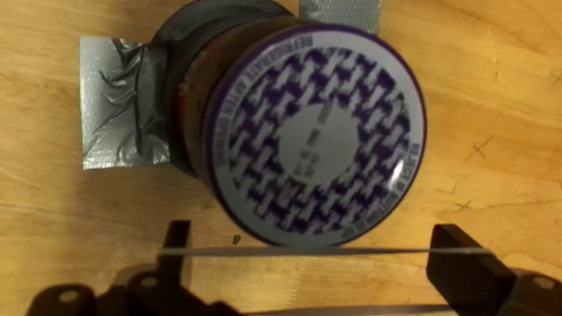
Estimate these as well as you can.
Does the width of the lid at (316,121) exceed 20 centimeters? nope
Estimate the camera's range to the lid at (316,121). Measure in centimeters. 13.0
